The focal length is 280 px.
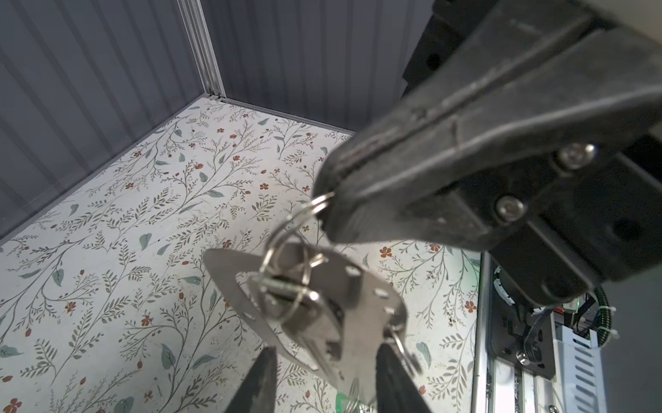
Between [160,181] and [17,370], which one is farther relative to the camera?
[160,181]

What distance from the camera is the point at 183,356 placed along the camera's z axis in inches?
13.68

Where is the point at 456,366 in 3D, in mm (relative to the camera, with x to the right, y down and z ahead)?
(149, 177, 346)

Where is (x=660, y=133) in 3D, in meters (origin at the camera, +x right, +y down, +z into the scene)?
(0.089, -0.019, 0.078)

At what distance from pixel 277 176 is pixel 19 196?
1.464ft

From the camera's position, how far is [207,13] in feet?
2.190

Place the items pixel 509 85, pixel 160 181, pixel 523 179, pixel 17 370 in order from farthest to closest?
pixel 160 181 > pixel 17 370 > pixel 523 179 > pixel 509 85

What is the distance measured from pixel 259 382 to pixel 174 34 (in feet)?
2.626

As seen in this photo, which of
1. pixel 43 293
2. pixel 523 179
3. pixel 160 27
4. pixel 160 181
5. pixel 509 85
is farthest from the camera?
pixel 160 27

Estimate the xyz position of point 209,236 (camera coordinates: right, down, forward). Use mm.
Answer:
(-198, 45, 458)

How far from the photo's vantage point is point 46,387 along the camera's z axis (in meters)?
0.324

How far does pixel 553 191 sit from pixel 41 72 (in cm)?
69.4

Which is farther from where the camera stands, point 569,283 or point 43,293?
point 43,293

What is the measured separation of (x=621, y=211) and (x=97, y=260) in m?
0.567

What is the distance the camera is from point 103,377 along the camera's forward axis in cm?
33.1

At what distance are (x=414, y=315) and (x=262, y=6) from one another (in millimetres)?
639

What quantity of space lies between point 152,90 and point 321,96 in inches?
15.62

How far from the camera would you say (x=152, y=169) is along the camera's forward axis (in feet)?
1.840

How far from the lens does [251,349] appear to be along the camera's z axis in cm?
35.4

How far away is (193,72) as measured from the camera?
737 mm

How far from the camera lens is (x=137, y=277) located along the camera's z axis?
411 mm

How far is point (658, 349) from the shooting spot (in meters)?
0.361

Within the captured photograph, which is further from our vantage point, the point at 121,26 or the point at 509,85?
the point at 121,26
